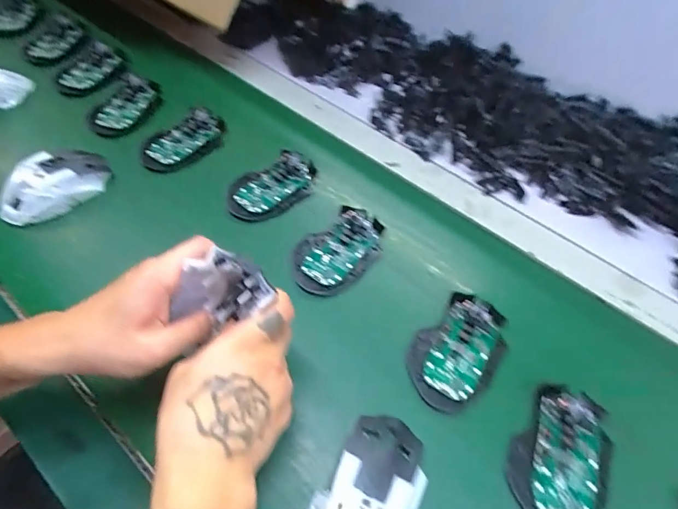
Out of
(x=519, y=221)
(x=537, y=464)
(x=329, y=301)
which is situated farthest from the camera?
(x=519, y=221)

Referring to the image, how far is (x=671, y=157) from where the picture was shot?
1.652 feet

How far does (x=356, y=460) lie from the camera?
0.973 feet

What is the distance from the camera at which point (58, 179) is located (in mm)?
434

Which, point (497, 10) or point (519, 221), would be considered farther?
point (497, 10)

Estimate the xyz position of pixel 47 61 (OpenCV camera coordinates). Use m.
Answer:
(-0.427, -0.282, 0.601)

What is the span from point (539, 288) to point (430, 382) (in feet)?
0.573

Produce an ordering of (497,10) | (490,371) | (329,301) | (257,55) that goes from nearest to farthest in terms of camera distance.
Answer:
1. (490,371)
2. (329,301)
3. (497,10)
4. (257,55)

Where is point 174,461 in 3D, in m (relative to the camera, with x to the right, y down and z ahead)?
(-0.091, 0.115, 0.228)

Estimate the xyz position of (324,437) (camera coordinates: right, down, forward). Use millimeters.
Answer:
(-12, 147, 330)

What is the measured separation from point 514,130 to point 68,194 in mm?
539

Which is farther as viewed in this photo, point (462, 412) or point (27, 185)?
point (27, 185)

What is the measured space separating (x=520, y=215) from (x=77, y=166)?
0.509 metres

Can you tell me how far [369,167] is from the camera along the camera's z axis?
1.788 ft

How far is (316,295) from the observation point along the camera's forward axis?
0.413 m

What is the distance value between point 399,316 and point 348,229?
0.371 feet

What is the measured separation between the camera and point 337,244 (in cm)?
44.2

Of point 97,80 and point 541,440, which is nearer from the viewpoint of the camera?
point 541,440

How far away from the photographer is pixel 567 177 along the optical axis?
507mm

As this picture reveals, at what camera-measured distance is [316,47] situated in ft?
2.179

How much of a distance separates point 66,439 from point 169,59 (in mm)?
573

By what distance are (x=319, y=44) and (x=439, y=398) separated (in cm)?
56.9

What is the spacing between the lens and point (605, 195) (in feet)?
1.633
